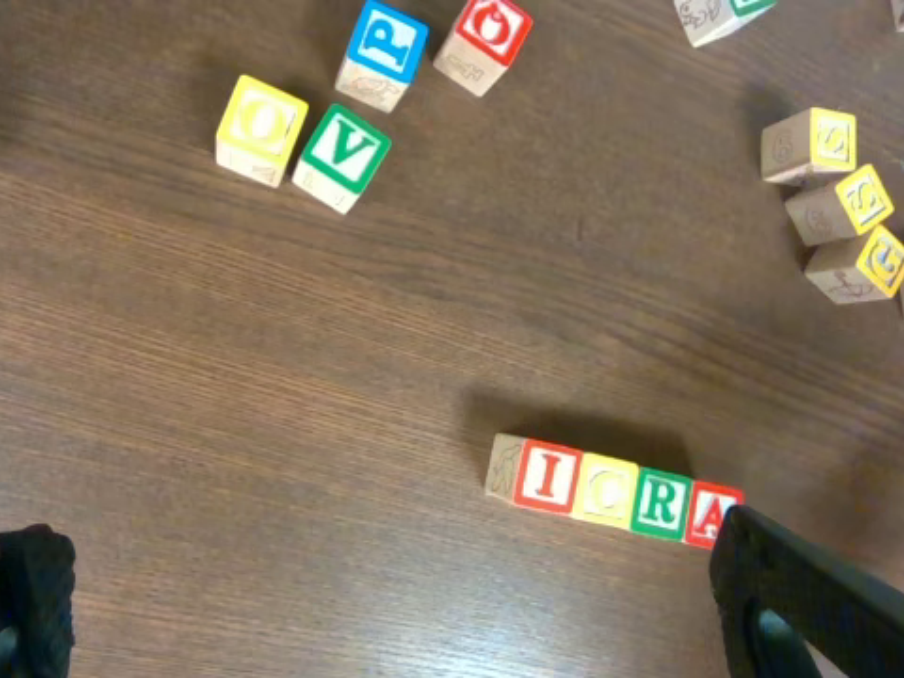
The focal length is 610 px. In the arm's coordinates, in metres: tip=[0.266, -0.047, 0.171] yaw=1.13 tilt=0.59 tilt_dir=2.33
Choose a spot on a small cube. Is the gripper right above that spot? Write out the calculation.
Small cube: pixel (810, 142)
Going straight down, the gripper lands at: (272, 452)
Offset right in the picture ~ 0.275 m
Offset up in the picture ~ 0.162 m
Picture right, in the arm's axes = (cos(yaw), sin(yaw)) = (cos(1.13), sin(1.13)) = (0.427, 0.904)
Picture up, in the arm's axes = (-sin(yaw), cos(yaw)) = (-0.904, 0.427)
Move = offset right * picture right + offset up * picture up = 0.275 * (0.427, 0.904) + 0.162 * (-0.904, 0.427) = (-0.029, 0.318) m
Goal = tip + move = (0.266, -0.047) + (-0.029, 0.318) = (0.237, 0.271) m
Length of the move = sqrt((-0.029)**2 + 0.318**2) = 0.319 m
Lined up (within 0.02 m)? 0.319 >= 0.02, so no
